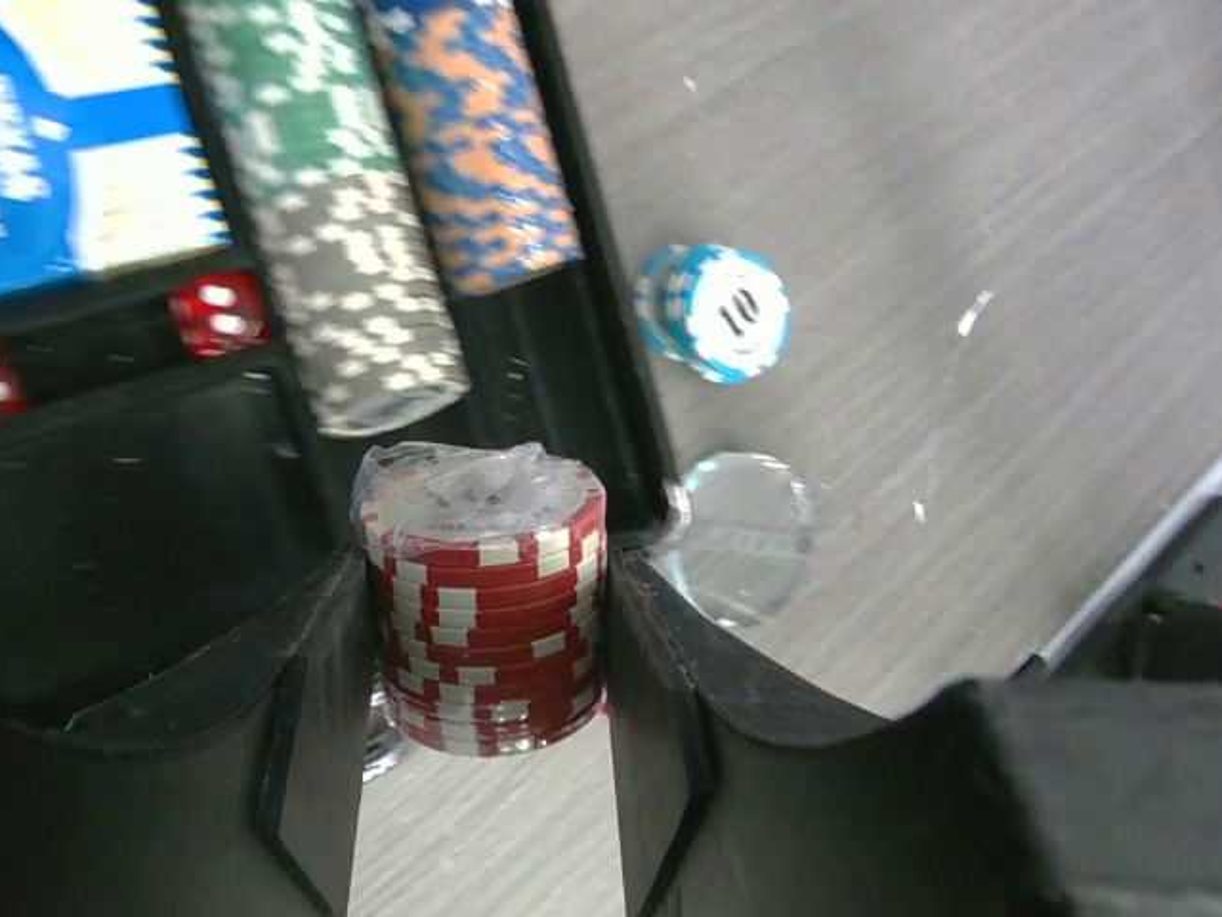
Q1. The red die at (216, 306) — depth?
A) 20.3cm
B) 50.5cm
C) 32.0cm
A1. A) 20.3cm

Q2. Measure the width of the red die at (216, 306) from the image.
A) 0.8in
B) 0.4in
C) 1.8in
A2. A) 0.8in

